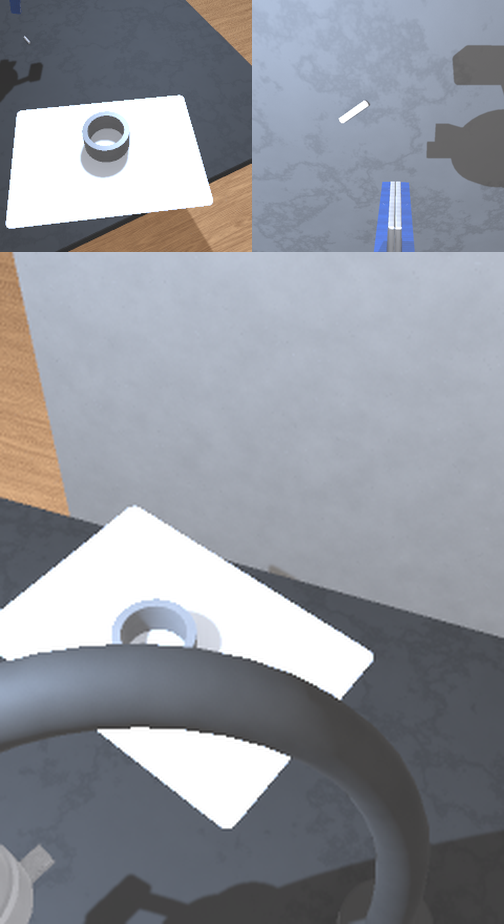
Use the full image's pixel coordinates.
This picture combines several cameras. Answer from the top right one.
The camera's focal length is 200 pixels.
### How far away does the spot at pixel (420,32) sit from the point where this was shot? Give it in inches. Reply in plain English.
Approximately 6.3 inches.

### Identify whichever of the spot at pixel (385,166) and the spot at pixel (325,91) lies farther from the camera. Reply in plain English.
The spot at pixel (385,166), I'd say.

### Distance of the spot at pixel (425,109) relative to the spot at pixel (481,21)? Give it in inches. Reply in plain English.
3.3 inches or so.

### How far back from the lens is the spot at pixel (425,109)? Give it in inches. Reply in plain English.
Estimated at 7.6 inches.

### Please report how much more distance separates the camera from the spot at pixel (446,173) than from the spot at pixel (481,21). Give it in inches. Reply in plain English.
3.0 inches farther.

